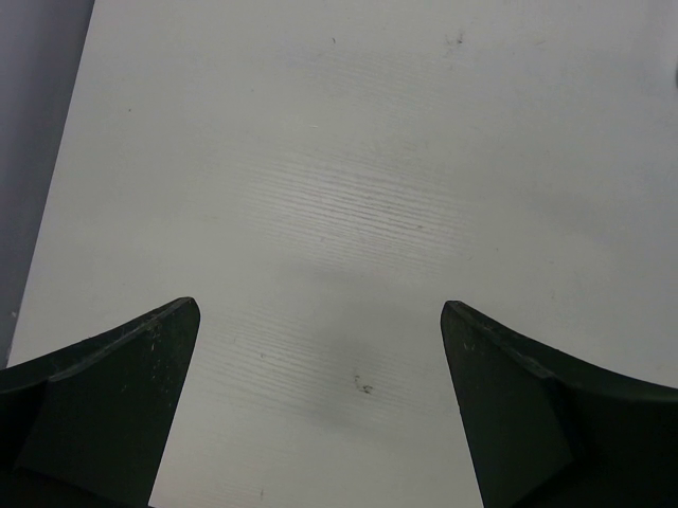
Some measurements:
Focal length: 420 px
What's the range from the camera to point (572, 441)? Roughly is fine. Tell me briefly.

Along the camera's viewing axis, point (572, 441) is 68 millimetres out.

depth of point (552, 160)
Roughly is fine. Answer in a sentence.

From where the picture was taken, point (552, 160) is about 307 millimetres away.

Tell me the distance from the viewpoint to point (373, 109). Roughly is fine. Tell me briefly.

Point (373, 109) appears at a camera distance of 313 millimetres.

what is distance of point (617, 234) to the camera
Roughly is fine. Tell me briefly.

Point (617, 234) has a depth from the camera of 305 millimetres.

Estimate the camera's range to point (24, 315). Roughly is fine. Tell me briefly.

The photo places point (24, 315) at a depth of 330 millimetres.

